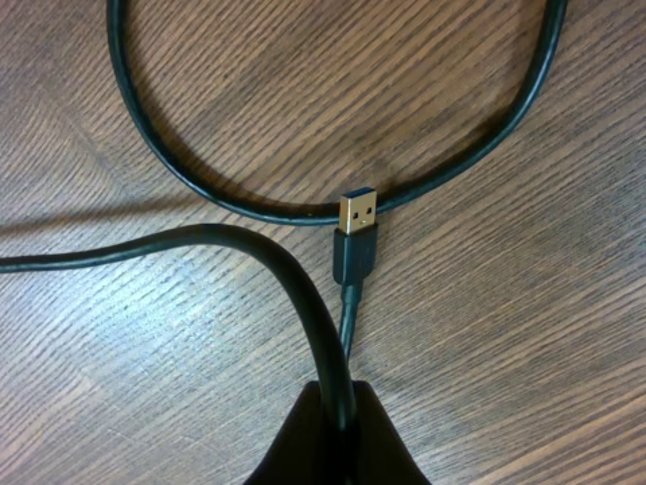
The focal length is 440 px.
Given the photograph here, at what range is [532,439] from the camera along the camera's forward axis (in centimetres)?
15.9

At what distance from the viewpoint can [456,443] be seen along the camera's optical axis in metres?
0.165

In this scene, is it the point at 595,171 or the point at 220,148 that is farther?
the point at 220,148

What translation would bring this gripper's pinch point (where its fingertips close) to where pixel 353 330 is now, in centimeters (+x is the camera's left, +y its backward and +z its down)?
(-0.8, -6.6, -0.2)

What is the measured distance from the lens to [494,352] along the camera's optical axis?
0.153 metres

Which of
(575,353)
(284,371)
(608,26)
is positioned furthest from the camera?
(284,371)

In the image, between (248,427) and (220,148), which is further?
(248,427)

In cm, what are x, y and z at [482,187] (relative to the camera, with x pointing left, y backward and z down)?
(-5.2, -14.0, -1.8)

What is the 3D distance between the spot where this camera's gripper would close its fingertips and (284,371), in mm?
82

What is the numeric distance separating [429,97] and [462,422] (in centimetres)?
11.8

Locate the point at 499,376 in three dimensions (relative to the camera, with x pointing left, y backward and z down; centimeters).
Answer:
(-6.4, -15.5, 4.8)

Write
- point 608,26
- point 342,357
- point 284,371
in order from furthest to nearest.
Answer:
1. point 284,371
2. point 608,26
3. point 342,357

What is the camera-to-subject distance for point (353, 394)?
7.9cm

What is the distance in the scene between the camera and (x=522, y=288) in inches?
5.72

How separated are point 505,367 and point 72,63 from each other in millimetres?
190

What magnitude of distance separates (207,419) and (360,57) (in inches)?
6.09

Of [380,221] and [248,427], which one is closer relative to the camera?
[380,221]

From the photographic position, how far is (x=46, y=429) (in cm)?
20.7

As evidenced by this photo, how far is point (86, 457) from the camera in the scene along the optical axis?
0.678 feet

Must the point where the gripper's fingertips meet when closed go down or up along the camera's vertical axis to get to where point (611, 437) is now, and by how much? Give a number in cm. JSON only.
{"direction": "down", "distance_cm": 3.6}

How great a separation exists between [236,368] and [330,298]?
51mm

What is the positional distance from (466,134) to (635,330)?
8.7 centimetres

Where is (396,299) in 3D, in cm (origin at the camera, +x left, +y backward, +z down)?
(-2.6, -15.6, 2.1)

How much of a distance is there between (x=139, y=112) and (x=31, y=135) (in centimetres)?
4.9

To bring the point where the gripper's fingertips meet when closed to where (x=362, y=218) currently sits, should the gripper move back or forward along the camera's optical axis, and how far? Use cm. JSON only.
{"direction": "forward", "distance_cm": 4.7}

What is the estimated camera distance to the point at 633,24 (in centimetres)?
12.0

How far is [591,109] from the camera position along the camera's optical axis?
0.128 m
